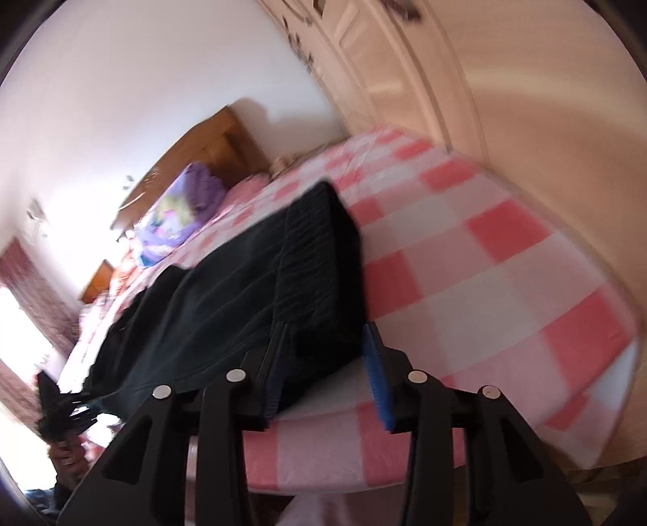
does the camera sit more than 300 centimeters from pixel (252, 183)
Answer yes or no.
no
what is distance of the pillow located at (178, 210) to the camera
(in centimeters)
The camera is 121.5 centimeters from the pillow located at (178, 210).
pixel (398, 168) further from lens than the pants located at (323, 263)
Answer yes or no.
yes
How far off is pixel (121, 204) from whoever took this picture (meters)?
It's roughly 1.778 meters from the lens.
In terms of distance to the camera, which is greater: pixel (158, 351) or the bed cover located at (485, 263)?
Pixel (158, 351) is the farther one.
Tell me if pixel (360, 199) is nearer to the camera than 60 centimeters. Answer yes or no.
yes
